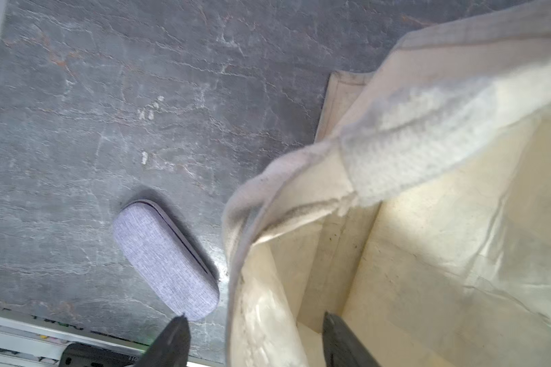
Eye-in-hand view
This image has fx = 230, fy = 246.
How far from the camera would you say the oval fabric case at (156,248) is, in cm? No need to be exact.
That's 27 centimeters.
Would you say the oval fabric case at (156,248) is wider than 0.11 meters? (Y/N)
N
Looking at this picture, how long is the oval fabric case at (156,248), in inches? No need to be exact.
I'd guess 6 inches.
